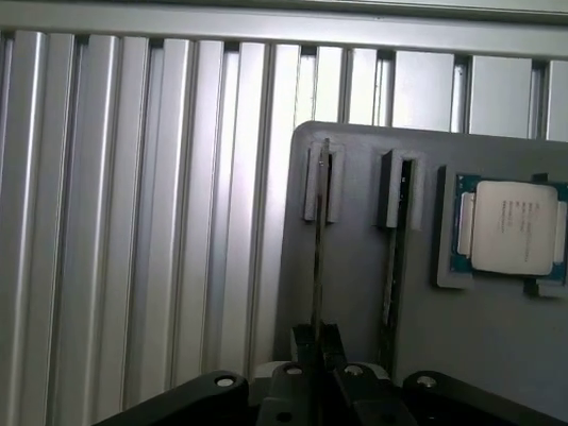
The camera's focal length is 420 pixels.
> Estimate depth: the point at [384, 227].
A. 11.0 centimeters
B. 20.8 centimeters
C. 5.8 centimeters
B. 20.8 centimeters
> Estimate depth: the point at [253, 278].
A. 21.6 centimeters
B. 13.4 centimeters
A. 21.6 centimeters
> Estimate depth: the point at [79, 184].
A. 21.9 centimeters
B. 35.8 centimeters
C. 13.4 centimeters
A. 21.9 centimeters
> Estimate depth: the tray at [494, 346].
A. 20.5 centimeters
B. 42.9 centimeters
A. 20.5 centimeters
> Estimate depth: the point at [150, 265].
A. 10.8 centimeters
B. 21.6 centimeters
B. 21.6 centimeters
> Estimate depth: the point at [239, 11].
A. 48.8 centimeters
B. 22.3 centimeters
B. 22.3 centimeters
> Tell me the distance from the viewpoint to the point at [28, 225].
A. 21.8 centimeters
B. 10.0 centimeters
A. 21.8 centimeters
